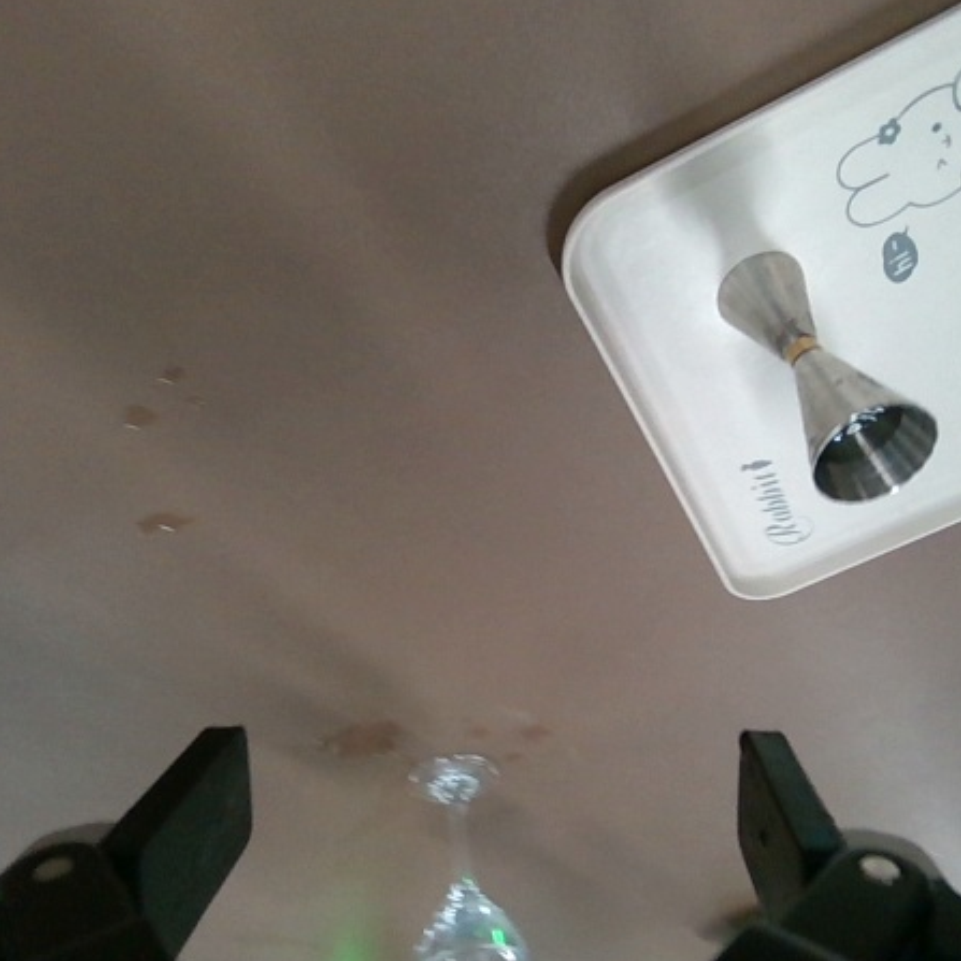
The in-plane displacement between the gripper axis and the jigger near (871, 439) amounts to 12.6 cm right and 5.9 cm up.
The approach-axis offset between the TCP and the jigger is 13.8 cm.
